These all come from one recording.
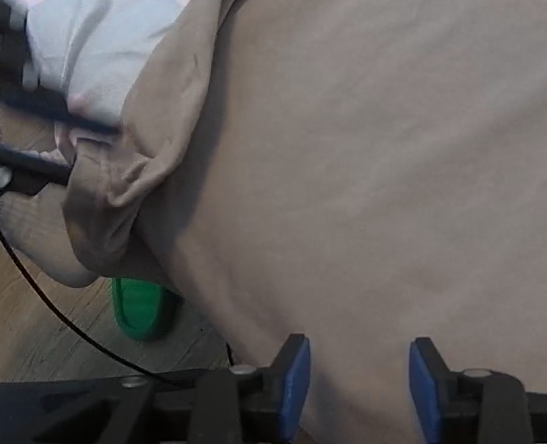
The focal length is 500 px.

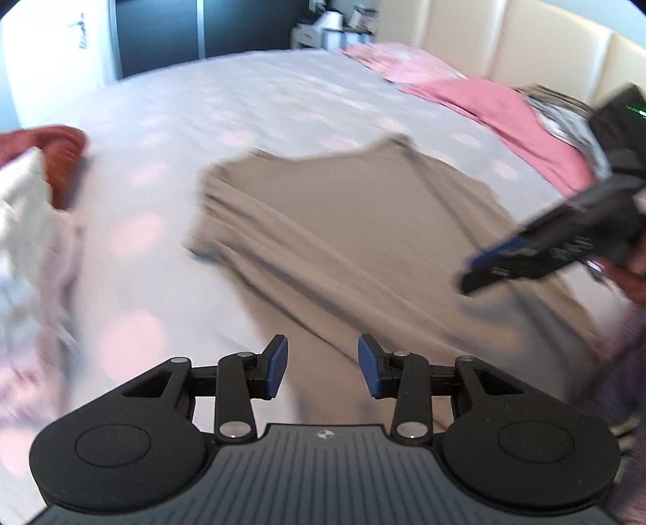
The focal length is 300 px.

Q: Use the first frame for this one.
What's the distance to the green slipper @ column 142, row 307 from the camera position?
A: The camera is 72.9 cm from the green slipper @ column 142, row 307.
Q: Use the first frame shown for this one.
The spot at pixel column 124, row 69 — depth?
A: Depth: 27.2 cm.
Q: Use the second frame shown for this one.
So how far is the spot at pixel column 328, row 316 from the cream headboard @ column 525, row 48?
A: Just about 119.2 cm.
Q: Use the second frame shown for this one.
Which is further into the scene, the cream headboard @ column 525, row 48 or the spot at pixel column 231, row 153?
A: The more distant is the cream headboard @ column 525, row 48.
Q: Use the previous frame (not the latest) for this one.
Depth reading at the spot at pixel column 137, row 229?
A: Estimated at 25.4 cm.
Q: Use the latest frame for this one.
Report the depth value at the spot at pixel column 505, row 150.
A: Roughly 57.3 cm.
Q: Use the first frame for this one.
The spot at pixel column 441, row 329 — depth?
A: 18.3 cm.
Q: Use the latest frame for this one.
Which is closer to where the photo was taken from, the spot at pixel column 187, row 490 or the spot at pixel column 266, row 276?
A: Pretty sure it's the spot at pixel column 187, row 490.
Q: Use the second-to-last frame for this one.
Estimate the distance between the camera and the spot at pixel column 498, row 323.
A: 17.6 cm or so.
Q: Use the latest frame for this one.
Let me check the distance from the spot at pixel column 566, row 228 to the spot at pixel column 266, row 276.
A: That's roughly 25.0 cm.
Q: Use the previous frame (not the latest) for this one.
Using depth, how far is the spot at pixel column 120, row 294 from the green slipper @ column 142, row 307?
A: Around 4.5 cm.
